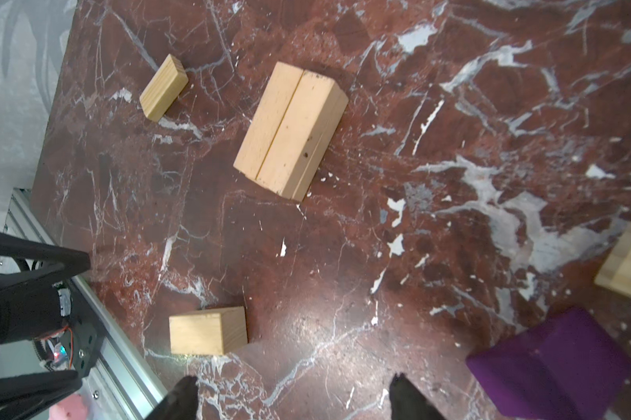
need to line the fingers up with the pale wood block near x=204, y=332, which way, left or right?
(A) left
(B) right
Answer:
A
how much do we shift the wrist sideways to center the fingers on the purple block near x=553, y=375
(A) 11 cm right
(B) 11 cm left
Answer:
A
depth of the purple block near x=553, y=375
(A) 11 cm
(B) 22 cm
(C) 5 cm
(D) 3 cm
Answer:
A
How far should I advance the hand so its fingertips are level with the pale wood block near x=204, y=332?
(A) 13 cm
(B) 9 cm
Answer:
B
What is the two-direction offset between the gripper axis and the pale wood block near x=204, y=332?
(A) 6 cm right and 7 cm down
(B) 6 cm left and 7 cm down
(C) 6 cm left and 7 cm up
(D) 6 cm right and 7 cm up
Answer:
B
